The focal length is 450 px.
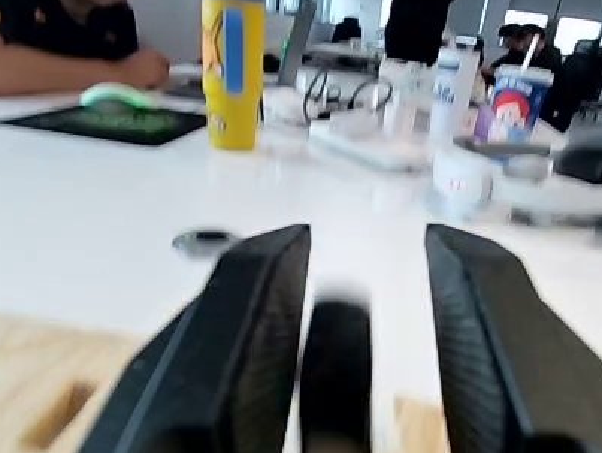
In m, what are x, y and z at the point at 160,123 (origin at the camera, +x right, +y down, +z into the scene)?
(-0.232, -0.173, 0.792)

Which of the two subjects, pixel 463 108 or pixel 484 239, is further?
pixel 463 108

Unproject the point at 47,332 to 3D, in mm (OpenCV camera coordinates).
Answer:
(-122, 52, 239)

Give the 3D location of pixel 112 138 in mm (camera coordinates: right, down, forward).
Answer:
(-262, -125, 677)

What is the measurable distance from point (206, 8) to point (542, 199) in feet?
1.57

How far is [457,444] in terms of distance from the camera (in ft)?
0.22

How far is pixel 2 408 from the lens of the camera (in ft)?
0.64

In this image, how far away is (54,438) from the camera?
19.0 centimetres

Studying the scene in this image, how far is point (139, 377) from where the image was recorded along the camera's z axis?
0.07m

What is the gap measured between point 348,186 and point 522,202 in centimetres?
21.2

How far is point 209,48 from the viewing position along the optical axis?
62.3cm

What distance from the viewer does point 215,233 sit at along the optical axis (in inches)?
16.10

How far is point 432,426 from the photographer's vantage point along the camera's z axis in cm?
19.7

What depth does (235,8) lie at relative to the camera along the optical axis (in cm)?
59.1

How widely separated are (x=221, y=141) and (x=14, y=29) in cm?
55.6

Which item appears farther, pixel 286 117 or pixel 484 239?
pixel 286 117

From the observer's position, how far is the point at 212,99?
65.2 cm

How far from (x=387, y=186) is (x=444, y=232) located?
20.38 inches

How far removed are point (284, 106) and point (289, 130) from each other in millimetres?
67

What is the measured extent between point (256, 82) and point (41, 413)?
53.6 cm
